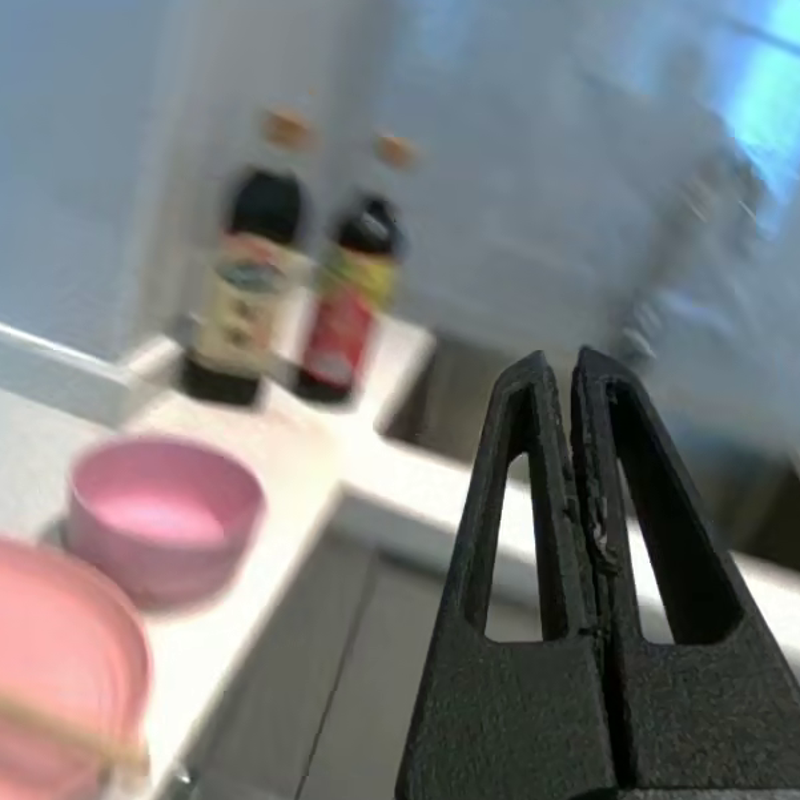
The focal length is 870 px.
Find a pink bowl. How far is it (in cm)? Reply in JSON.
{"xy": [168, 501], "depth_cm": 55.1}
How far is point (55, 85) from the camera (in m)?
0.55
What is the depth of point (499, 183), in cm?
114.9
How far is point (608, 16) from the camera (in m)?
1.05
